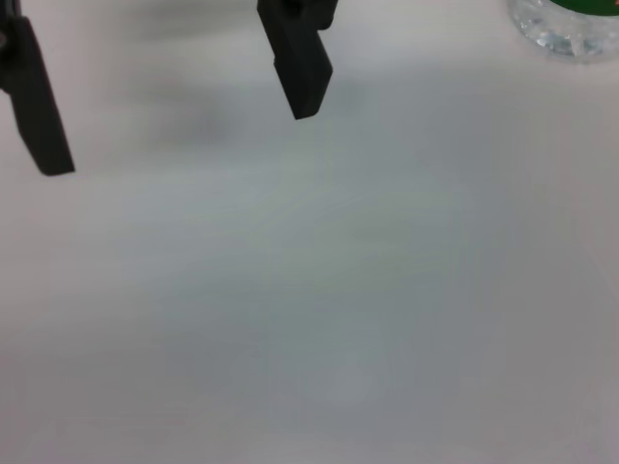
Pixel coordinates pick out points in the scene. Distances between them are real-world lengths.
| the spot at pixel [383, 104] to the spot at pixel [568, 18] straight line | 9 centimeters |
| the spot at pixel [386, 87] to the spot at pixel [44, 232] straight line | 15 centimeters |
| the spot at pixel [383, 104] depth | 26 centimeters |
